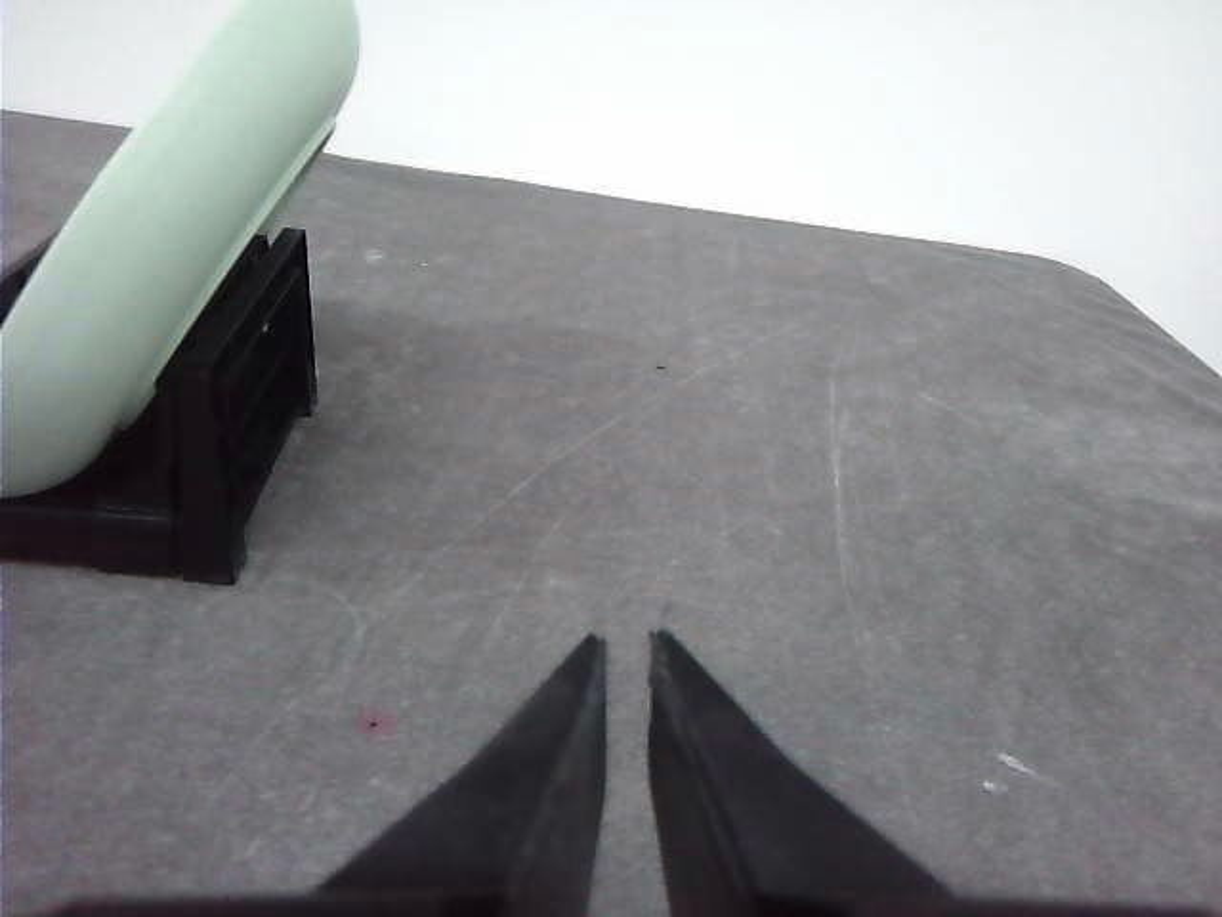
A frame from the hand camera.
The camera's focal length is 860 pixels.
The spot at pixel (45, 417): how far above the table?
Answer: roughly 78 millimeters
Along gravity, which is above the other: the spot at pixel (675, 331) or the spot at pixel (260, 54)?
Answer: the spot at pixel (260, 54)
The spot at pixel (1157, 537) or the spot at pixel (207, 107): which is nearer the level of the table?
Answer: the spot at pixel (1157, 537)
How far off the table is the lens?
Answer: roughly 207 millimeters
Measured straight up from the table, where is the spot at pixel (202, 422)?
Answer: roughly 60 millimeters
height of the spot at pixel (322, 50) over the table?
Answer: roughly 158 millimeters
